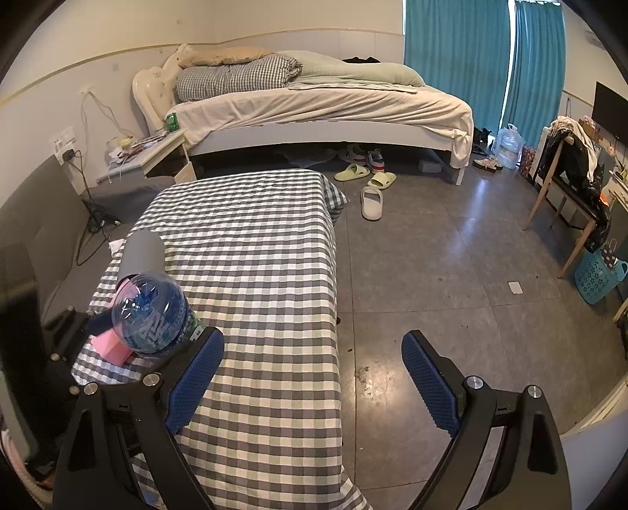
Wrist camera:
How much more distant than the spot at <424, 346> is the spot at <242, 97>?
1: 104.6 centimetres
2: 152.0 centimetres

1

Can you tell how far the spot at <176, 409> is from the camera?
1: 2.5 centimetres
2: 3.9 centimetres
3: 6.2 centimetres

3

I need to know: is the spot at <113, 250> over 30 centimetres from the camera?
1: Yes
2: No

1

